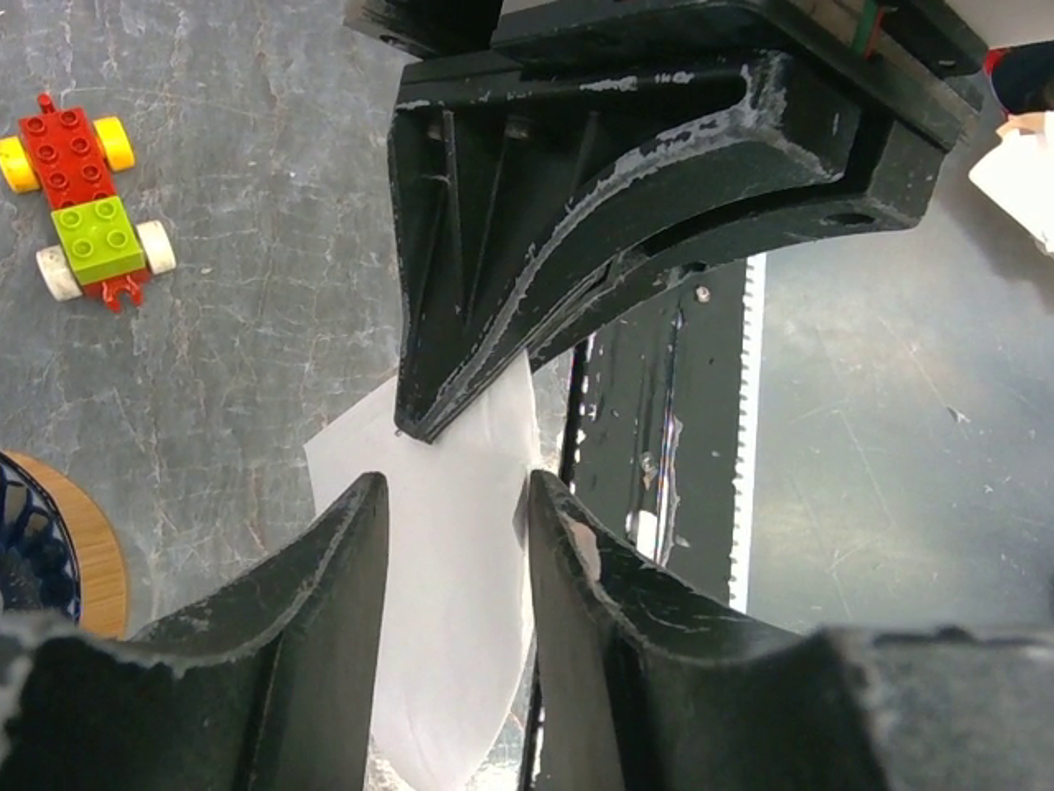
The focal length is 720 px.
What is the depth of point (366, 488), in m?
0.132
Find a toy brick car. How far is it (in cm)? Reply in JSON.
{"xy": [106, 259], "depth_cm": 33.8}
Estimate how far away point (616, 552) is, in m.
0.101
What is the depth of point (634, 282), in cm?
14.2
